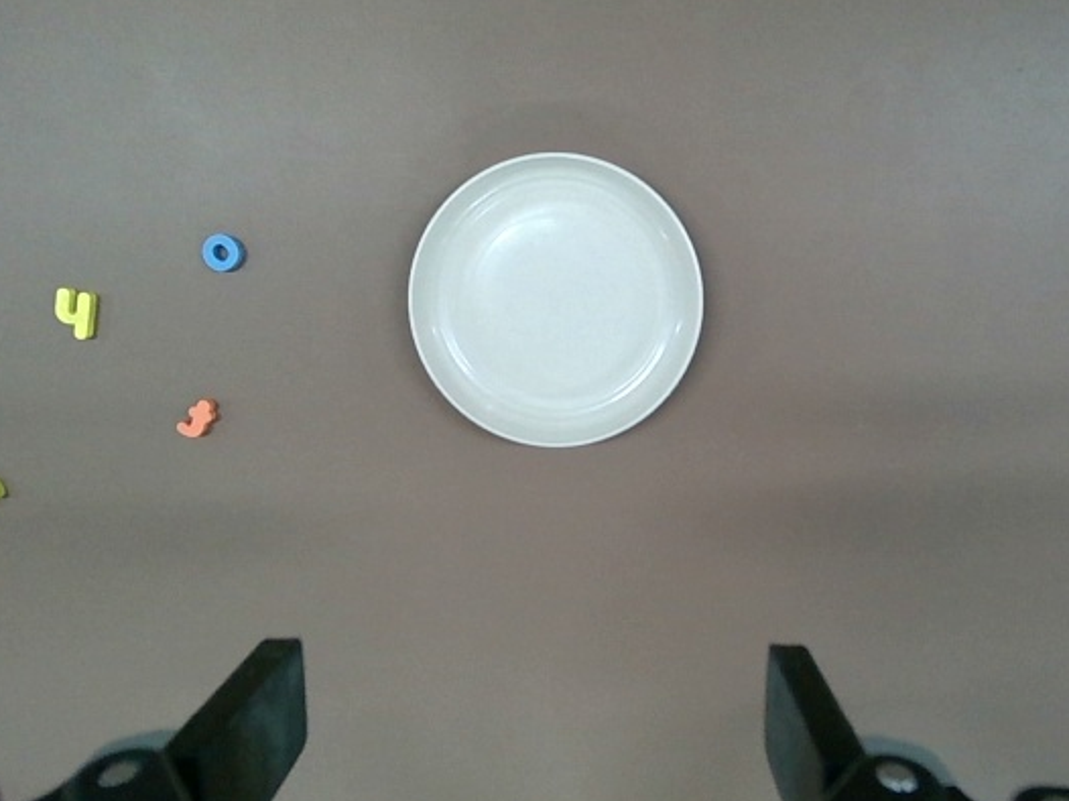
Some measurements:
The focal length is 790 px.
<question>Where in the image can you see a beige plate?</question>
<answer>(x=555, y=297)</answer>
